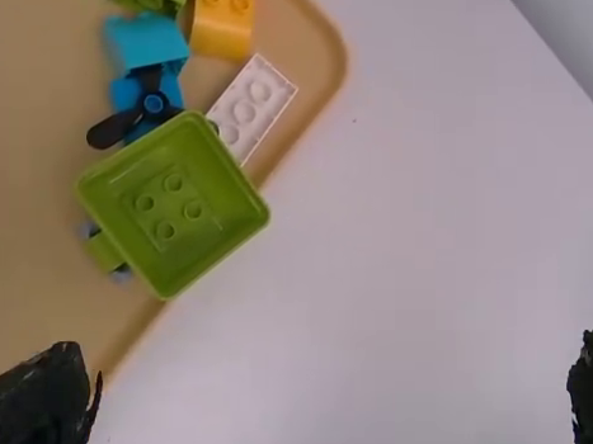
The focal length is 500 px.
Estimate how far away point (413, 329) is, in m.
0.318
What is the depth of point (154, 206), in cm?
23.2
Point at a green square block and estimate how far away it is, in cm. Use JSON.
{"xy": [170, 208], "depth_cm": 23.8}
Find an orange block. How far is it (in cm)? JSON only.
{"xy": [222, 5], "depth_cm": 26.8}
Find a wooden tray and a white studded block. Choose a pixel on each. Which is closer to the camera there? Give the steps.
Wooden tray: at (320, 18), depth ≈ 30.8 cm
White studded block: at (250, 111), depth ≈ 27.8 cm
Depths: 27.8 < 30.8
Closer to the camera: white studded block
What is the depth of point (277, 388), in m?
0.275
